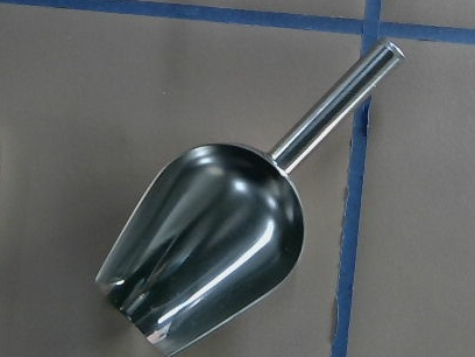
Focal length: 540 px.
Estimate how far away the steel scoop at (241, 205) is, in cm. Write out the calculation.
Physical size ~ 23.5 cm
Endpoints: (129, 318), (398, 49)
Apparent size = sqrt((398 - 129)**2 + (318 - 49)**2) = 380 px
Depth = focal length * physical size / apparent size = 540 * 23.5 / 380 = 33.4 cm
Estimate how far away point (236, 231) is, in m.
0.333
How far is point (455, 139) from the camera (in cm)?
35.4
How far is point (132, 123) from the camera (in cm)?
37.0
